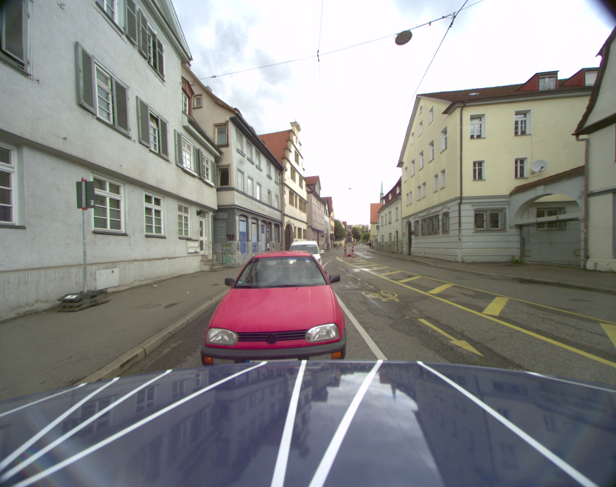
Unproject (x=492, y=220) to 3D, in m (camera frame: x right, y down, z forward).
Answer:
(11.87, -1.46, 14.70)

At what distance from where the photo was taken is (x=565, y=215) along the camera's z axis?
10.7 m

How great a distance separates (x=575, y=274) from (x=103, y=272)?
53.8 feet

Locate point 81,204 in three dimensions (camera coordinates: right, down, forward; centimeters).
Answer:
(-527, -90, 514)

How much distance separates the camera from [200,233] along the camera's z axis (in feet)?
41.6

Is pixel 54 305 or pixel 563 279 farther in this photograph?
pixel 563 279

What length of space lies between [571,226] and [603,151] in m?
3.14

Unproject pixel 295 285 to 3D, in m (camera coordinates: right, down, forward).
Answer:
(-0.22, 0.74, 3.95)

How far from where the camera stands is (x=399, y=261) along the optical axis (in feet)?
51.8

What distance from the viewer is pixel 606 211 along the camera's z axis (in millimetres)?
9087

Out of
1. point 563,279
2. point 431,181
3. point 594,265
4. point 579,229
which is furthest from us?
point 431,181

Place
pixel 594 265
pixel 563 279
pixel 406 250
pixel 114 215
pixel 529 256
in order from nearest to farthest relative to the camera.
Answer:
pixel 114 215
pixel 563 279
pixel 594 265
pixel 529 256
pixel 406 250

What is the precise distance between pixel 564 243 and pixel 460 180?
7610 mm

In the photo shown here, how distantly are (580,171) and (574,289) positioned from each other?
6.48 metres

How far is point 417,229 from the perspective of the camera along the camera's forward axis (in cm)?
1795

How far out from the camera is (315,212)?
67.8 meters

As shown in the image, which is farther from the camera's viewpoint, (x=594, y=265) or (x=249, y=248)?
(x=249, y=248)

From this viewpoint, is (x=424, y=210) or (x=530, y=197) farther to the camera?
(x=424, y=210)

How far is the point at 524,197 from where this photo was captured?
12.5 m

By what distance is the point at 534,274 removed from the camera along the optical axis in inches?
359

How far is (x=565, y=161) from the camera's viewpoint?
10.7 m

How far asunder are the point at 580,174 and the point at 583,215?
1804 mm

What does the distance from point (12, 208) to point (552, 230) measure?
62.4 feet
